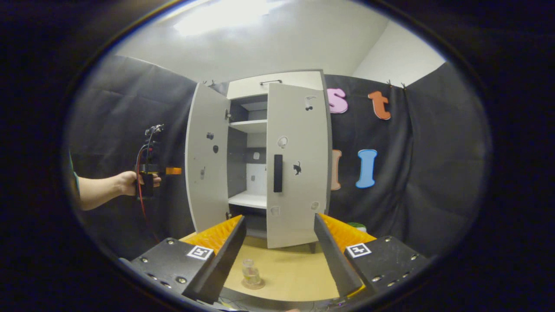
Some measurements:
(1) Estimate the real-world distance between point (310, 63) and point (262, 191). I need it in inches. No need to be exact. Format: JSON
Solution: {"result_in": 92}
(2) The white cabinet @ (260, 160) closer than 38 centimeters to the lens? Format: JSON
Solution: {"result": false}
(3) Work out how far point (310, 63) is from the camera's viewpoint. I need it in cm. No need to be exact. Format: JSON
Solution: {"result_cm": 176}
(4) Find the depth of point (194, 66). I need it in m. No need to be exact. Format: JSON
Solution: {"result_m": 1.26}
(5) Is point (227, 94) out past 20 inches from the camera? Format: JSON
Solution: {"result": true}
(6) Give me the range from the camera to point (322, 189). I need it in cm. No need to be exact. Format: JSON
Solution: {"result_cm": 54}
